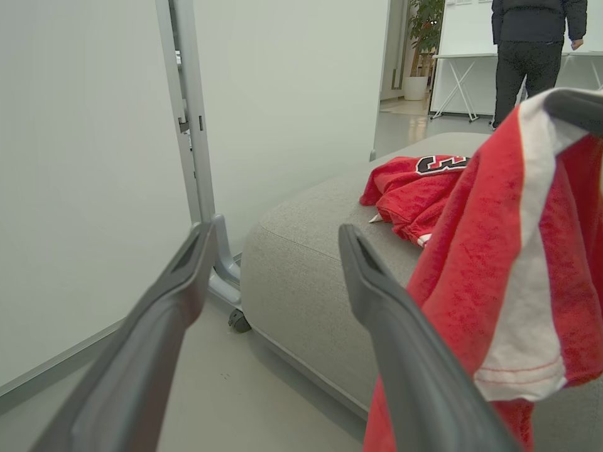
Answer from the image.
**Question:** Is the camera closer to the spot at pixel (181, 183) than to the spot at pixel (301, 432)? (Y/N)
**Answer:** N

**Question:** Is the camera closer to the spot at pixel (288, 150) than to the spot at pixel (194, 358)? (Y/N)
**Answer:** N

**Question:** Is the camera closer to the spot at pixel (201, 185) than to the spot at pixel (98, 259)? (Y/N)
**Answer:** N

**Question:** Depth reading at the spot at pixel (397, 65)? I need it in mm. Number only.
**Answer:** 3999

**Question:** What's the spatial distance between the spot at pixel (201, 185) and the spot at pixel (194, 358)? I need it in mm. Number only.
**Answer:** 395

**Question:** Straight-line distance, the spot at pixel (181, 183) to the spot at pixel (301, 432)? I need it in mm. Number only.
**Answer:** 550

